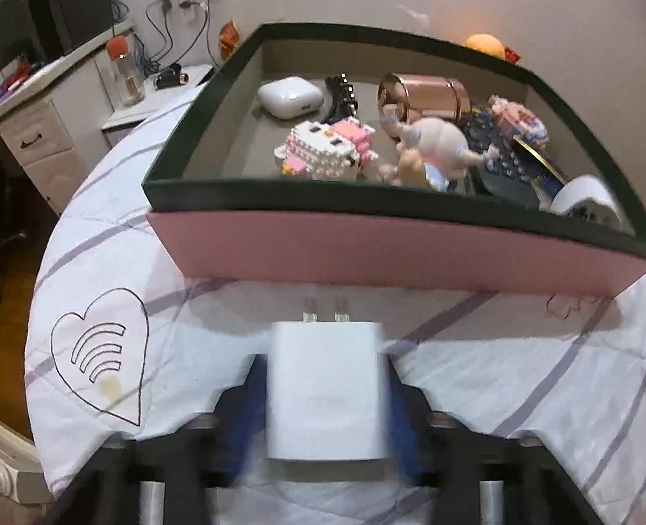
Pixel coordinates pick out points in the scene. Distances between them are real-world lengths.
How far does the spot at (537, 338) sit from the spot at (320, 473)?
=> 12.3 cm.
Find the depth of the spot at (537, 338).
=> 12.7 cm.
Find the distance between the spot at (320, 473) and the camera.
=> 9.3 cm.
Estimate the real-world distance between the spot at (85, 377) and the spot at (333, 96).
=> 24.1 cm.
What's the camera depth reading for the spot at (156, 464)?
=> 5.7 cm.
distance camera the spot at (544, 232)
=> 9.9 cm.
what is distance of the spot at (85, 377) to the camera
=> 10.3 cm.
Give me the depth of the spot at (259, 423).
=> 8.8 cm.
